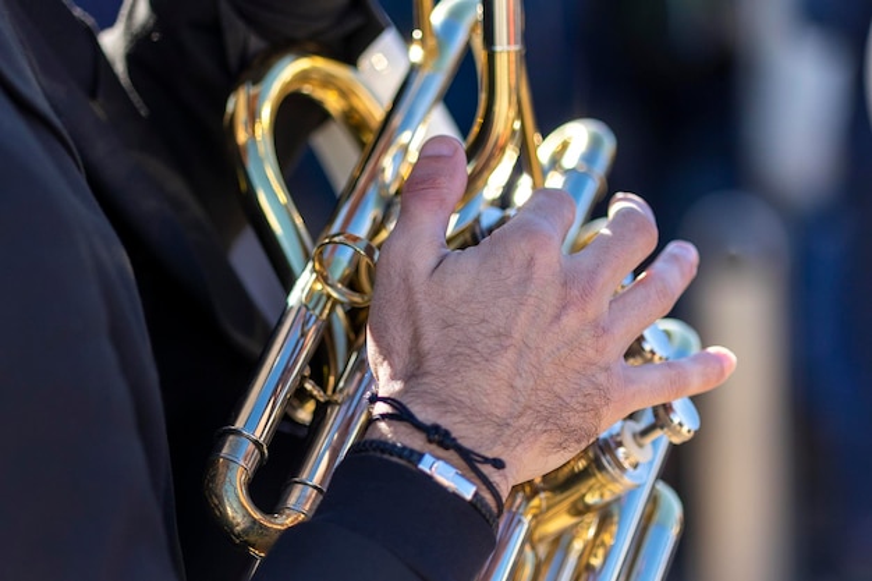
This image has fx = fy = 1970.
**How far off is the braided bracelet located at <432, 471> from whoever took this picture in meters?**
0.723

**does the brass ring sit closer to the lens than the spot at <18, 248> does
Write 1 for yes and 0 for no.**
0

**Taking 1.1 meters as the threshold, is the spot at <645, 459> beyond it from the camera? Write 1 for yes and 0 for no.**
0

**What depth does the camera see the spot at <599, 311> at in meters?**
0.773

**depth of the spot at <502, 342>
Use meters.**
0.746

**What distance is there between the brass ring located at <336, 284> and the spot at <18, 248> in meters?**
0.154

